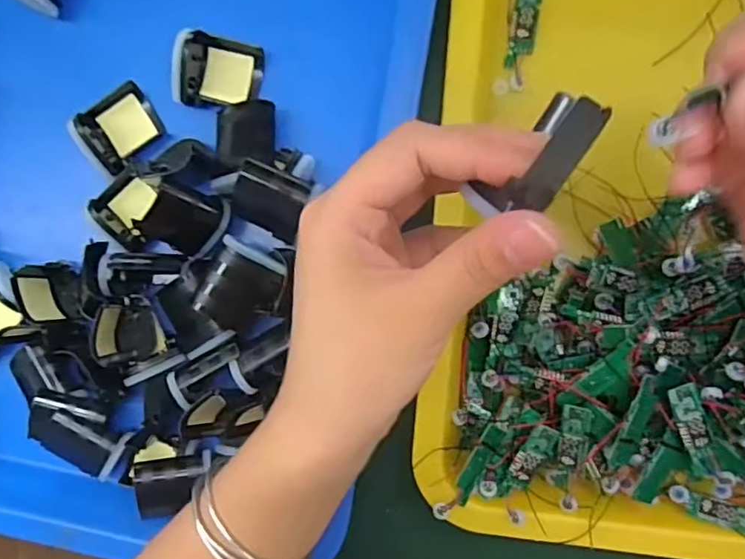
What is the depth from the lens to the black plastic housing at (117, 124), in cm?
31.5
